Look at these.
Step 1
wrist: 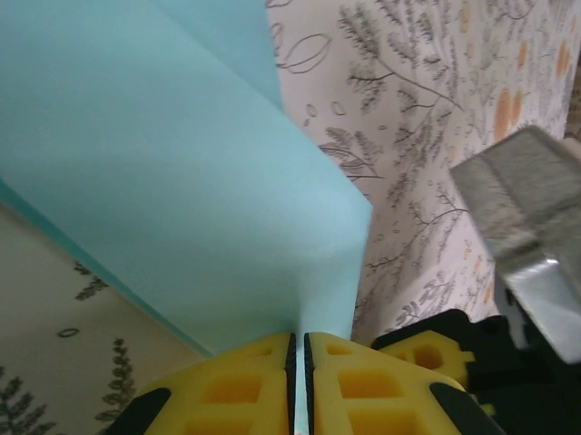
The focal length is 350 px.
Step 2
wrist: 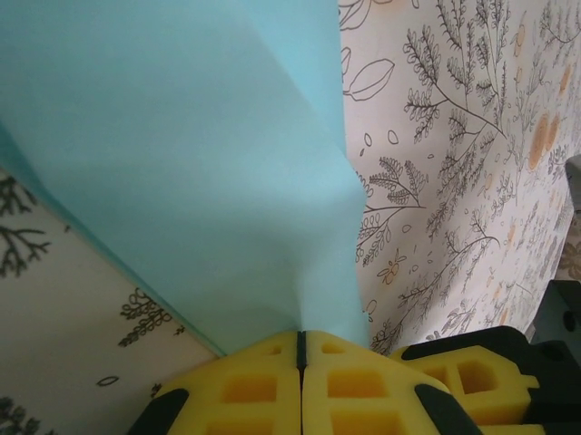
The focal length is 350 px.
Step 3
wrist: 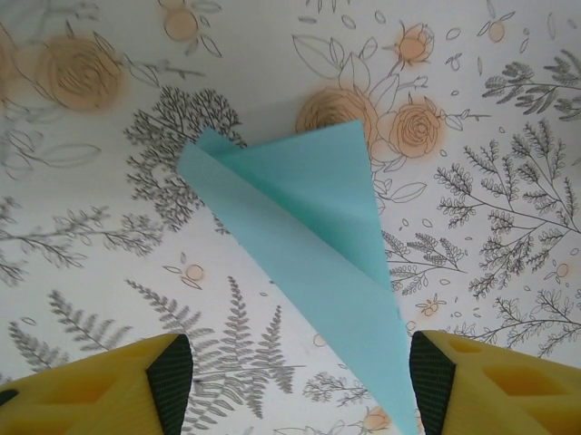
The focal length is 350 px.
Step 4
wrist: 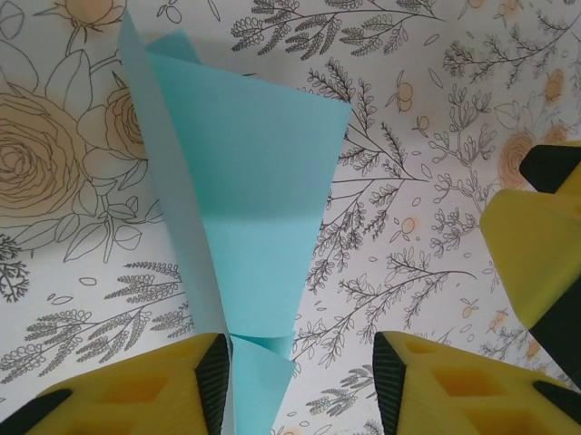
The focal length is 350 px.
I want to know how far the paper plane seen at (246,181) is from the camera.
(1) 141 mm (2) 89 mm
1
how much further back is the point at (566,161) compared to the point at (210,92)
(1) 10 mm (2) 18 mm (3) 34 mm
3
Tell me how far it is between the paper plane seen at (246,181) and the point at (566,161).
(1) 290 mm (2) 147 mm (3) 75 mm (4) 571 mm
2
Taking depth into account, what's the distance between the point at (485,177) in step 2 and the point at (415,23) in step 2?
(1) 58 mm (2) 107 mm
2
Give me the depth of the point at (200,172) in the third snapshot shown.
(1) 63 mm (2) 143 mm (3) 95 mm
2
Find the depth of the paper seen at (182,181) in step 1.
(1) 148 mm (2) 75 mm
2
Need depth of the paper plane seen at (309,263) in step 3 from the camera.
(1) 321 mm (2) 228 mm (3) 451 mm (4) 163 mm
4
